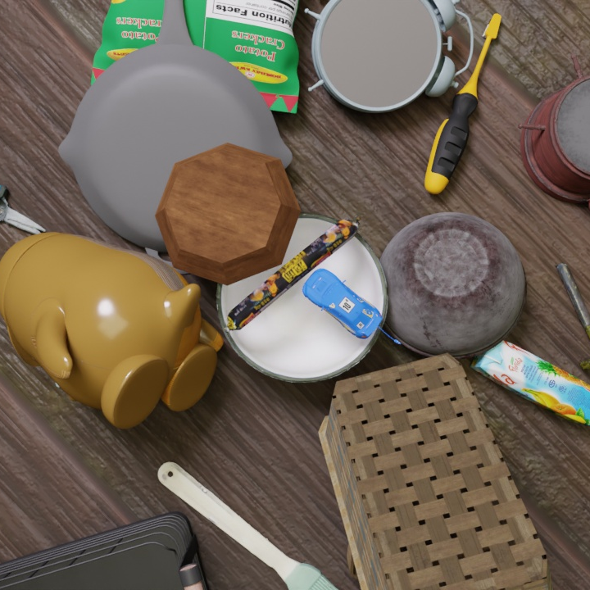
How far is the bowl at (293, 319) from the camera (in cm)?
70.4
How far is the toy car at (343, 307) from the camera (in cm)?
63.7
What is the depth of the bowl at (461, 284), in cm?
69.2
